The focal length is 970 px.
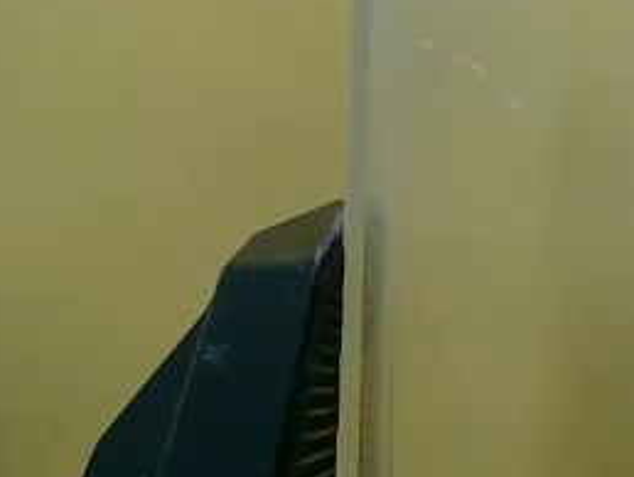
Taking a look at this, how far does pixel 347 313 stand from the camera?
78 millimetres

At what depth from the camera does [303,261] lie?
0.075 m

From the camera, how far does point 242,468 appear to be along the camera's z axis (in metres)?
0.063

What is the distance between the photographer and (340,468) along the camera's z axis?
0.240ft

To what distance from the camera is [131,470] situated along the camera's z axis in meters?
0.065

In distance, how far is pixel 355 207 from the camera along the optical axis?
85 millimetres

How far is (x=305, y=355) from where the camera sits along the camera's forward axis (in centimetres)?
6.9
